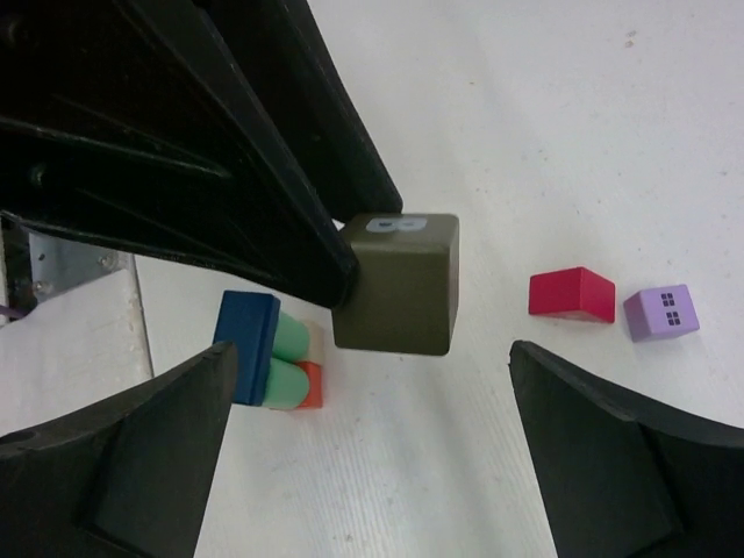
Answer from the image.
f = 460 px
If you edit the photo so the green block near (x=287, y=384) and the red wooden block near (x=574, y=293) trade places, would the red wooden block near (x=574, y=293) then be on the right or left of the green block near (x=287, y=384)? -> left
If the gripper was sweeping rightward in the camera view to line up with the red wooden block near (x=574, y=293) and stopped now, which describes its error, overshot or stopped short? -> stopped short
